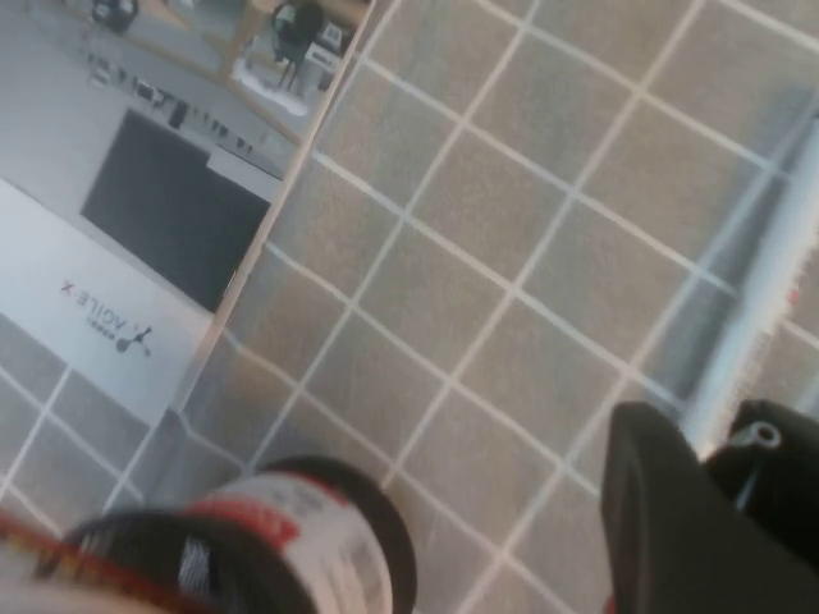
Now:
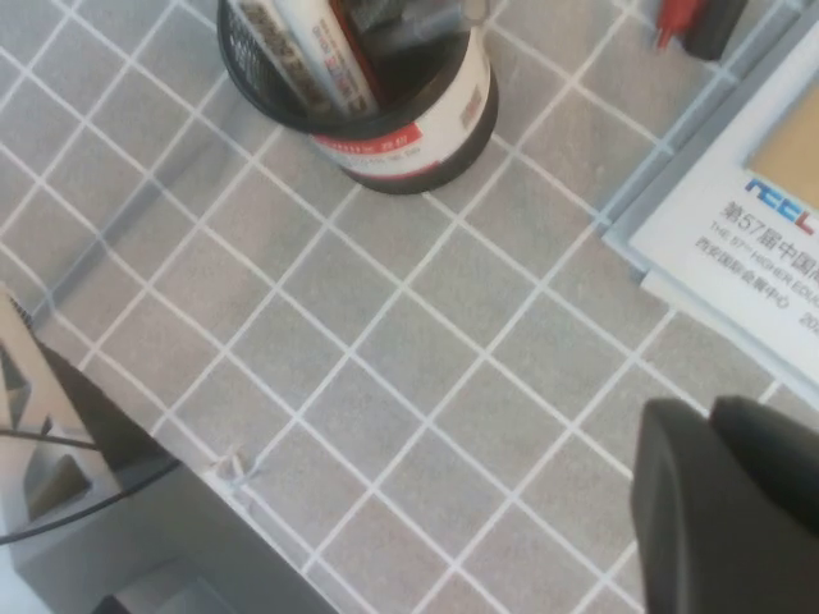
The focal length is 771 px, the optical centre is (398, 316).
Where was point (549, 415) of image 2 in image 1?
out of view
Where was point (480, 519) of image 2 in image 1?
out of view
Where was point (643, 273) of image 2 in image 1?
out of view
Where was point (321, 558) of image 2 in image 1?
out of view
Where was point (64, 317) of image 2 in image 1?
out of view
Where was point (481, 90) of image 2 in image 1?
out of view
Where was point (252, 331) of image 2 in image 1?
out of view
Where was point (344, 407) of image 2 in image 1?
out of view
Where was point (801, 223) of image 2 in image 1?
out of view
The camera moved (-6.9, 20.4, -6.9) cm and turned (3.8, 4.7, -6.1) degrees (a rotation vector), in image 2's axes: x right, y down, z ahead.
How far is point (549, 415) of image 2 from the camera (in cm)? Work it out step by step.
In image 1: out of view, so can't triangulate
Depth ~ 32.6 cm
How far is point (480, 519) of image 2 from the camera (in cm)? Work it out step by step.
In image 1: out of view, so can't triangulate
Depth ~ 32.9 cm
